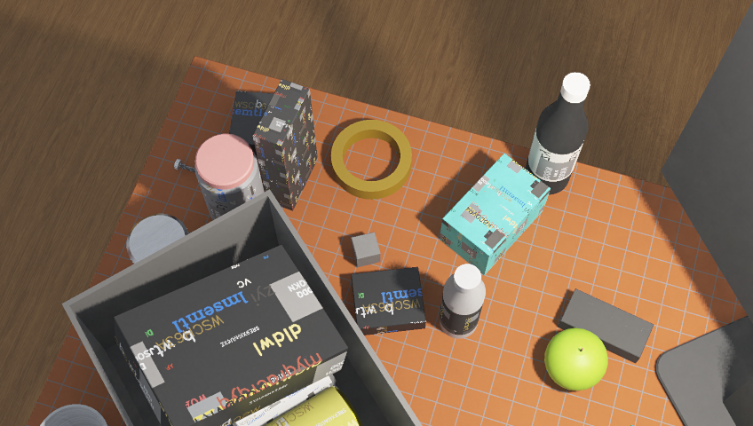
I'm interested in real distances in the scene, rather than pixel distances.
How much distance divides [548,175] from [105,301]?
56.2 centimetres

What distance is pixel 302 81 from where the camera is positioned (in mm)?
2452

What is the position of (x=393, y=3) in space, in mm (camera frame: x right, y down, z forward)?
(41, -497, 2539)

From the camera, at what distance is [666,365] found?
1.302 m

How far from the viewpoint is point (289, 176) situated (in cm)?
131.2

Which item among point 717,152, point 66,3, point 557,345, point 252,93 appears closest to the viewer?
point 717,152

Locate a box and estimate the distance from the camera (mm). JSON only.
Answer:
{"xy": [388, 301], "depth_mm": 1317}

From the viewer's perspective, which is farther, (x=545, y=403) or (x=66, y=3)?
(x=66, y=3)

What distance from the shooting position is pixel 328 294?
46.82 inches

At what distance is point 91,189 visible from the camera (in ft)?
7.682

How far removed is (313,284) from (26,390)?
1.141m

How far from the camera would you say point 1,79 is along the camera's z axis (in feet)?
8.056

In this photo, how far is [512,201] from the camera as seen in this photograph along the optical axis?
1326mm

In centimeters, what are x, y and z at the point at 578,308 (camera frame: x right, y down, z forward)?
(24.8, 11.7, 131.5)

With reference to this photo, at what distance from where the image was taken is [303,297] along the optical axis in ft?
3.842

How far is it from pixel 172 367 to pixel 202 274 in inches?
8.41

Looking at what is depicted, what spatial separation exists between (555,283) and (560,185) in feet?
0.423

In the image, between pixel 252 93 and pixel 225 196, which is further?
pixel 252 93
